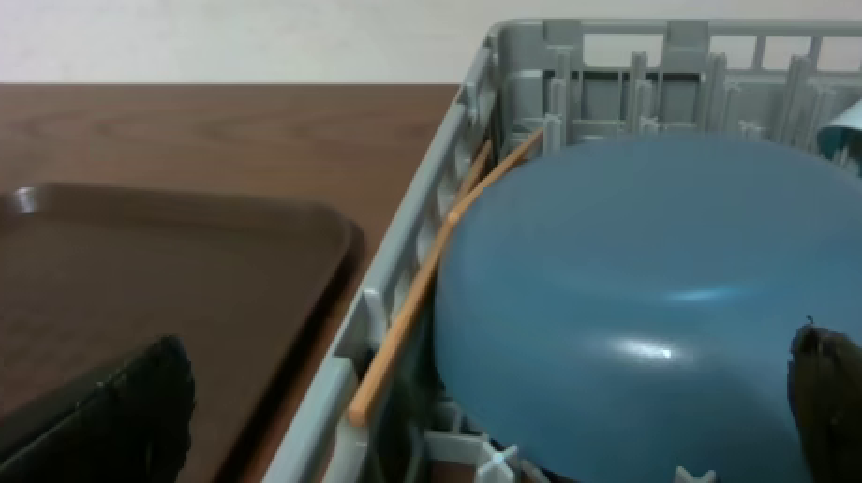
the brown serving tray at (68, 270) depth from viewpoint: 39.1 cm.
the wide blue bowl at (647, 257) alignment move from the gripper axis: Right by 5.8 cm, then down by 4.5 cm.
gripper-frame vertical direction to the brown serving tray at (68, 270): Down.
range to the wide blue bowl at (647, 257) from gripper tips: 12.8 cm.
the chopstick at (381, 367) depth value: 20.3 cm.
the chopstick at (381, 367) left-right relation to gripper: Left.
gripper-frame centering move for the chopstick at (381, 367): Left by 3.3 cm, then down by 7.6 cm.
